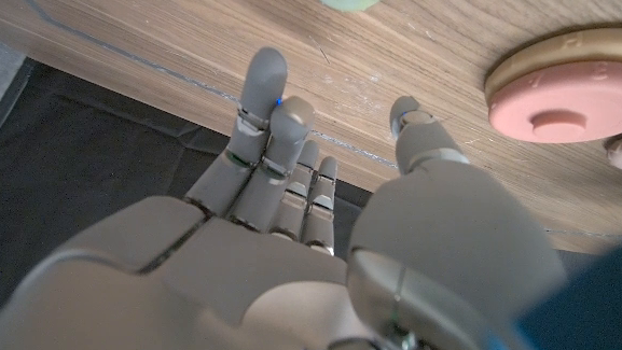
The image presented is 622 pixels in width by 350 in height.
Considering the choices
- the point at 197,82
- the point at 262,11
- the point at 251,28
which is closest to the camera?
the point at 262,11

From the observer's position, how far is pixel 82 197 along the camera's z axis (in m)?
0.530

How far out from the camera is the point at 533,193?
40.1 centimetres

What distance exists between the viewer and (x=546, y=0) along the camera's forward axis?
0.480 feet

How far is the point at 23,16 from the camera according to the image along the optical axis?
0.350 m

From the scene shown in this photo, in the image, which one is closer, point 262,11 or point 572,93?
point 572,93

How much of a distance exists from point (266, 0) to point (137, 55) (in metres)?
0.280

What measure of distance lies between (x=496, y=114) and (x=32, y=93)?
87.2 cm

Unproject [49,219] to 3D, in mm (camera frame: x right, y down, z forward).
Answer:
(-573, 89, 507)

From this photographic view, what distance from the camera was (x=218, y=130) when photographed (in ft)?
2.001

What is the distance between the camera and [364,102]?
0.302 metres

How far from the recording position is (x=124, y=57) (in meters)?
0.379

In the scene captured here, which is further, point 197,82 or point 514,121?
point 197,82

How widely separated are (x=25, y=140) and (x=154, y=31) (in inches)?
20.40

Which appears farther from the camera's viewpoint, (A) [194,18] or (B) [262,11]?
(A) [194,18]

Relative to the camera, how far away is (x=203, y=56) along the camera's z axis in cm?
31.0

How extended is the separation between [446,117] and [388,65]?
0.101 meters

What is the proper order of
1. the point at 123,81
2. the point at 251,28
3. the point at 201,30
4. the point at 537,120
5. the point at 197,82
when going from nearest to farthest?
1. the point at 537,120
2. the point at 251,28
3. the point at 201,30
4. the point at 197,82
5. the point at 123,81

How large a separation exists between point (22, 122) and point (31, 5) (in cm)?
36.6

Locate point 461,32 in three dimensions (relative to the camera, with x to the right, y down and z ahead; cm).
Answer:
(11.0, -9.6, 18.0)

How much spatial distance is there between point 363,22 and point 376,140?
0.708 ft

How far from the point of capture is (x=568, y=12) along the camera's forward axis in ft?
0.489

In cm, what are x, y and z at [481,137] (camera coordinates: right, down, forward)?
(20.5, -4.2, 29.7)
